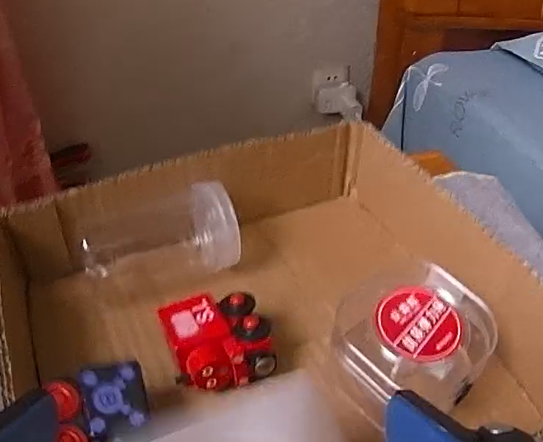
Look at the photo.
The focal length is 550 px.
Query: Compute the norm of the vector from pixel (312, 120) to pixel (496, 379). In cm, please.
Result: 99.2
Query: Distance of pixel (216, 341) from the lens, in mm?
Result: 260
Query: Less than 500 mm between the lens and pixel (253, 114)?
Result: no
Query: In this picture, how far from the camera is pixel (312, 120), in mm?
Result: 1217
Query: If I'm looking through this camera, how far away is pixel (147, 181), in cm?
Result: 32.7
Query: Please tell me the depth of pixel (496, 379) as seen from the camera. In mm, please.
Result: 274
